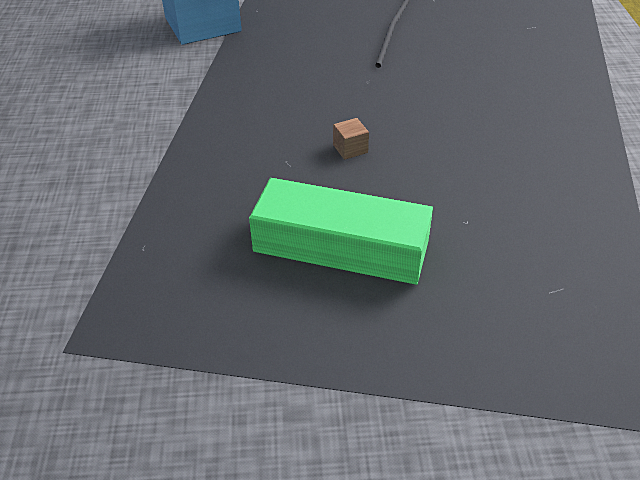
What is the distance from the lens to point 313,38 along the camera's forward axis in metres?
0.674

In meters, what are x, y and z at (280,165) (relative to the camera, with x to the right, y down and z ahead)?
(-0.030, -0.057, 0.539)

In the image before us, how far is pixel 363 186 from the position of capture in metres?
0.520

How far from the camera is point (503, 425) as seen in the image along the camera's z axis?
381 millimetres

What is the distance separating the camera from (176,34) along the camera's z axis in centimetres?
67.4

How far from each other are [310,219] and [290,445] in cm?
14.3

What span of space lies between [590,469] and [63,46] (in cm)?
57.9

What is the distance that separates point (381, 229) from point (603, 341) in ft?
0.487

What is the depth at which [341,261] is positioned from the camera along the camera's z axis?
1.490ft

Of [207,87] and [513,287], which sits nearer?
[513,287]

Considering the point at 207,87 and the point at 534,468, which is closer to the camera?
the point at 534,468

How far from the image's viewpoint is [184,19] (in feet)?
2.135

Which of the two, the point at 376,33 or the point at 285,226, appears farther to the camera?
the point at 376,33

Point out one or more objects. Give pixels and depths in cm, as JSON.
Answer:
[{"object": "block", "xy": [341, 229], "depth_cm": 43.9}]

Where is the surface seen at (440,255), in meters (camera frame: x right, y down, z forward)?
(0.081, 0.010, 0.470)

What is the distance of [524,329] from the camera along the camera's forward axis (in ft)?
1.395

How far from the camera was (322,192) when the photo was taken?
46.4cm

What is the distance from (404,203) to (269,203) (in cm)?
8.8
